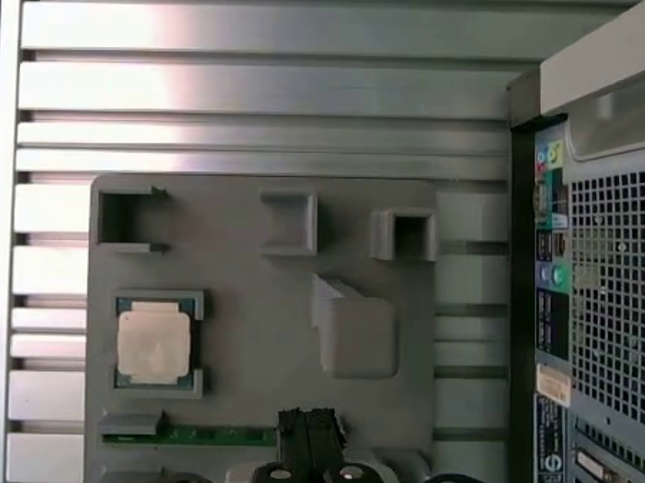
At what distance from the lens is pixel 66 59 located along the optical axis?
35.0cm

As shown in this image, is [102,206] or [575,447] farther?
[575,447]

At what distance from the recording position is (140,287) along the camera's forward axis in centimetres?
34.8

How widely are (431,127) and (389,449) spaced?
0.674 feet

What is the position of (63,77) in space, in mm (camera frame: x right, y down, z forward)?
(-167, -106, 348)

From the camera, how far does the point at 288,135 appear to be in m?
0.36

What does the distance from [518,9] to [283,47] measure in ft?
0.51

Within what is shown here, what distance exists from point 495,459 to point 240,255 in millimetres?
208

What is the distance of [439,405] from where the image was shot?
0.37 meters

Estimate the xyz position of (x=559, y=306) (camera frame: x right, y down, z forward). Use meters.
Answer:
(0.131, 0.036, 0.331)

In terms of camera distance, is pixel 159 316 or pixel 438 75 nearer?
pixel 159 316

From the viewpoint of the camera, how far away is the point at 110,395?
33.6 centimetres

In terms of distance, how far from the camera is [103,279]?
346mm

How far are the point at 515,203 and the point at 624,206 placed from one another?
3.37 inches

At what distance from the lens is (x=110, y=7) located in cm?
35.0

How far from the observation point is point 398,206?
36.4cm

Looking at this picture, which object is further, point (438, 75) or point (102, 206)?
point (438, 75)

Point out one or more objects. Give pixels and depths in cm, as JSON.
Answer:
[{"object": "cpu", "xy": [153, 342], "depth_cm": 33.5}, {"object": "thin green memory stick", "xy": [202, 435], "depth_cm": 34.1}]
